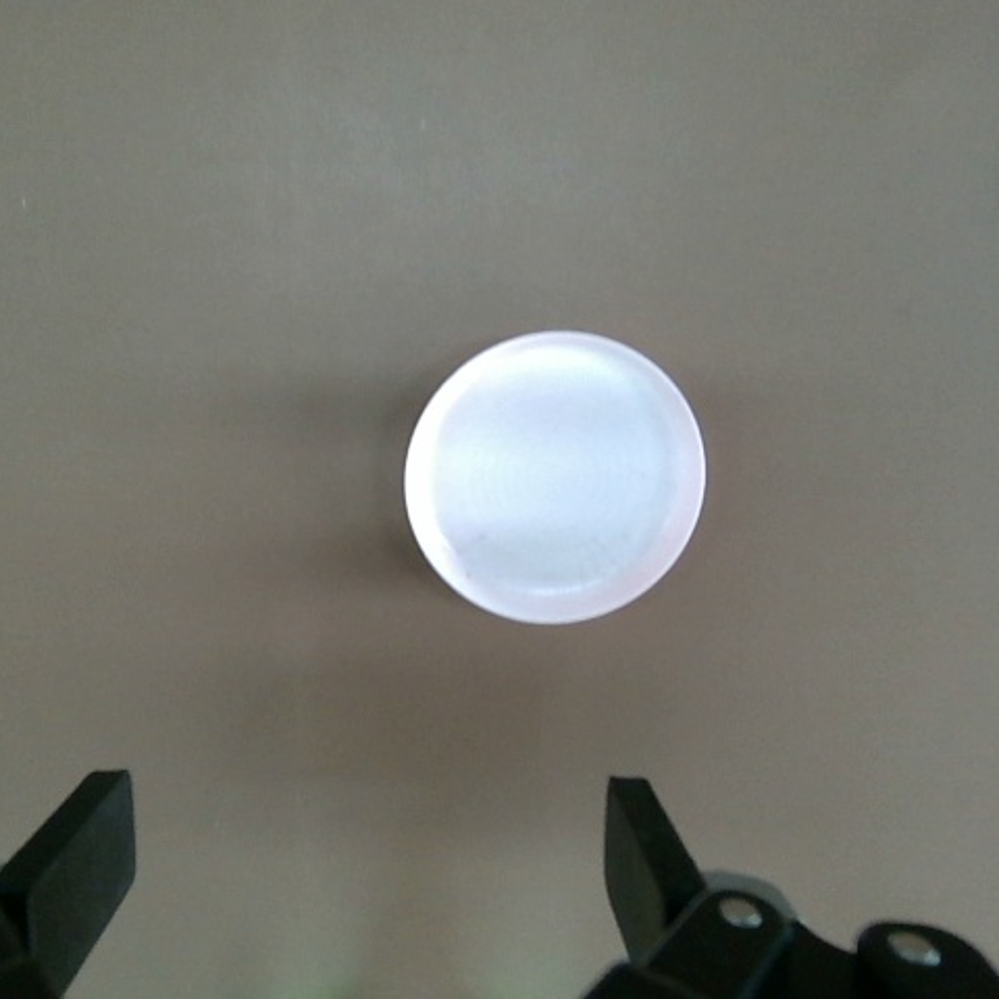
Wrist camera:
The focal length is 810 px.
move to the white round plate @ (x=556, y=463) in tool frame = right by 9.5 cm, then up by 4.4 cm, then forward by 35.5 cm
